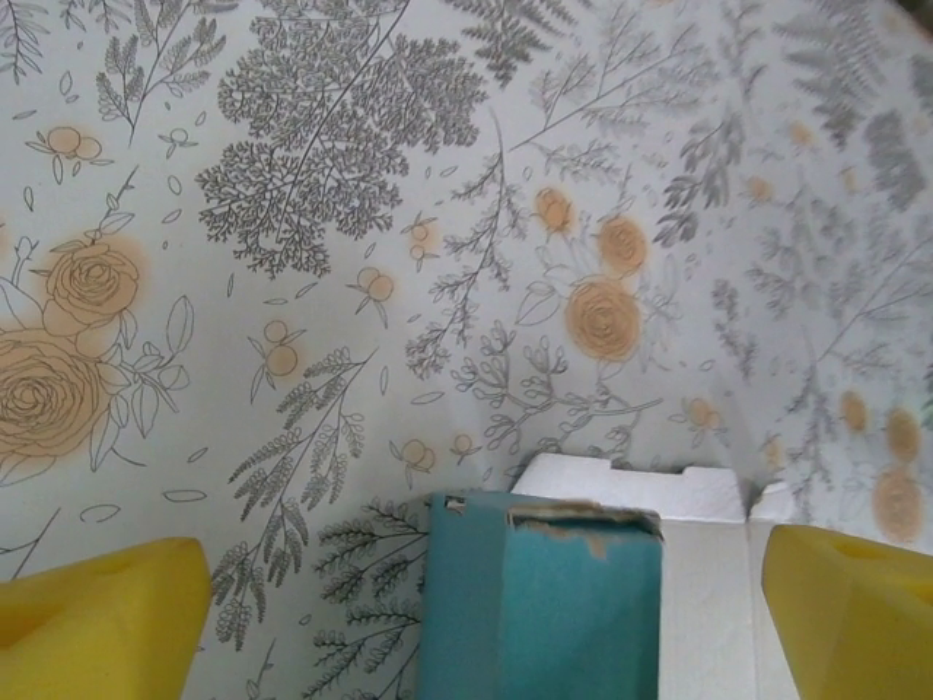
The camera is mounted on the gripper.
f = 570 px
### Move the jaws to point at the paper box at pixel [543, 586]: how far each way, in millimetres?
10 to the right; 3 down

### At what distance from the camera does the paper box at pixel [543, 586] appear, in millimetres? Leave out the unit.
92

